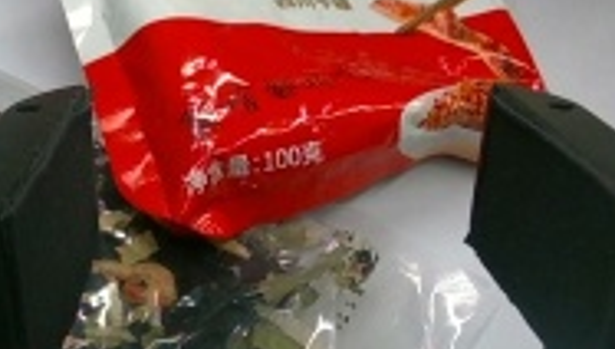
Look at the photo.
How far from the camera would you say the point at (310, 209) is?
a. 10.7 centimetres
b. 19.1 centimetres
b
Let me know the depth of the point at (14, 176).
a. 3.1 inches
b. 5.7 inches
a
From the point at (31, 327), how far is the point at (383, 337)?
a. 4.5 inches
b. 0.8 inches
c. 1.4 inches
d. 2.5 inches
a
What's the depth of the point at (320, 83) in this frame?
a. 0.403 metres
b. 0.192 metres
b
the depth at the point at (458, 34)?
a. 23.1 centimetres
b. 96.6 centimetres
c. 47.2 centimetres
a
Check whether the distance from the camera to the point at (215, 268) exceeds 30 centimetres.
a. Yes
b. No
b
